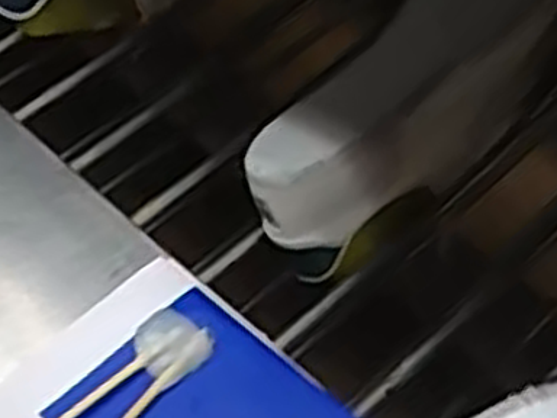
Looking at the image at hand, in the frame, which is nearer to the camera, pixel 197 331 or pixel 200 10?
pixel 197 331

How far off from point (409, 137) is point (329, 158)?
53 mm

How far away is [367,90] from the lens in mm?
614

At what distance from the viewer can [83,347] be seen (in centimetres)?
54.9

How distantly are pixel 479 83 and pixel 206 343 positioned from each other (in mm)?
225

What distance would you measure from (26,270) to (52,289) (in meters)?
0.022

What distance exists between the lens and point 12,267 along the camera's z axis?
590 millimetres

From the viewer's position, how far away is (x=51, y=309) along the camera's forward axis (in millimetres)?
570

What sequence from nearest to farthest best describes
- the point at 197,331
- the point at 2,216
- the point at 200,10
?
1. the point at 197,331
2. the point at 2,216
3. the point at 200,10

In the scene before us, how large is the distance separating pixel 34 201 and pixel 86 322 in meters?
0.097

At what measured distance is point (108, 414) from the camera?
52.2 cm

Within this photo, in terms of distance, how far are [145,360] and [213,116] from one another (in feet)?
1.349

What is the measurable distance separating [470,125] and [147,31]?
0.278 meters

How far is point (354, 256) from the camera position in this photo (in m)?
0.638

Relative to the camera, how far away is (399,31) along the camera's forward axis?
0.638m

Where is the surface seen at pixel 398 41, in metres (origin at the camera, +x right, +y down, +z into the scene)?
(0.073, -0.102, 0.633)

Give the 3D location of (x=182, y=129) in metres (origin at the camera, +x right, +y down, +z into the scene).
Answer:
(-0.084, -0.069, 0.904)

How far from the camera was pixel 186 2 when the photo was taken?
790 millimetres

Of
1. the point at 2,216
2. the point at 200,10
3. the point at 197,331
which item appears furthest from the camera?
the point at 200,10

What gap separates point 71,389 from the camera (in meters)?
0.532

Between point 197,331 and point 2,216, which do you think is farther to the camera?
point 2,216

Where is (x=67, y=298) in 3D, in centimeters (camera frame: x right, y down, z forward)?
(-11.8, 5.0, 57.4)
